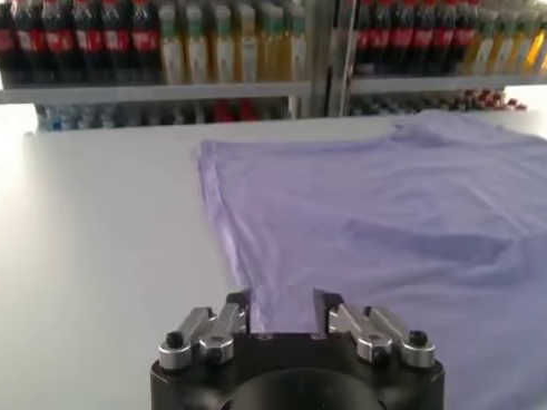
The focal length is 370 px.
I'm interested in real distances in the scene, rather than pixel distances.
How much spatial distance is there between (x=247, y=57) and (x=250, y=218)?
806 millimetres

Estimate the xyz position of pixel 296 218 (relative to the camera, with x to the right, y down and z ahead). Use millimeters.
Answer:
(24, 14, 378)

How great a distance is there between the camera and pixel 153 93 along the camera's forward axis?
102.5 centimetres

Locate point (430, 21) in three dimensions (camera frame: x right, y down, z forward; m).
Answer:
(0.472, -0.550, 1.122)

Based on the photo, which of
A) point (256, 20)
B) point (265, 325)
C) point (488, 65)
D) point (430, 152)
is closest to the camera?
point (265, 325)

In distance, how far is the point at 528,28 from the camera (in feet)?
3.919

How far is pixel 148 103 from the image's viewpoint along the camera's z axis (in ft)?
4.018

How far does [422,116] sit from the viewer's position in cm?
65.9

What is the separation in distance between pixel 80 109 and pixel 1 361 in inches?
44.42

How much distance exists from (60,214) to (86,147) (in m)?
0.165

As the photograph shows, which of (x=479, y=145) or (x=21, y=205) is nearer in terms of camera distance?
(x=21, y=205)

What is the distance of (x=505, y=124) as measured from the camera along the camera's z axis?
0.654 meters

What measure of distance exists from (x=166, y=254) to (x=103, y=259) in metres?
0.055

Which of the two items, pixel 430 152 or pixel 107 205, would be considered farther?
pixel 430 152

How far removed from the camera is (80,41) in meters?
0.945

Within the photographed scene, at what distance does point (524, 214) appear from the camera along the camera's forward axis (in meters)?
0.405

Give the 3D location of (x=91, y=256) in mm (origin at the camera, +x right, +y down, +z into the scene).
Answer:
(-161, 46, 319)

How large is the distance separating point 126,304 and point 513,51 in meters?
1.430

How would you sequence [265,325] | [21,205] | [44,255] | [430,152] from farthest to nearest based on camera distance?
[430,152] → [21,205] → [44,255] → [265,325]

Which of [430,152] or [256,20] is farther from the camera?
[256,20]

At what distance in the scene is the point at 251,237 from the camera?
0.349 meters

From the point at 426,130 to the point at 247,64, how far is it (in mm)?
632

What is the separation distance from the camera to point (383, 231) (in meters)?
0.366
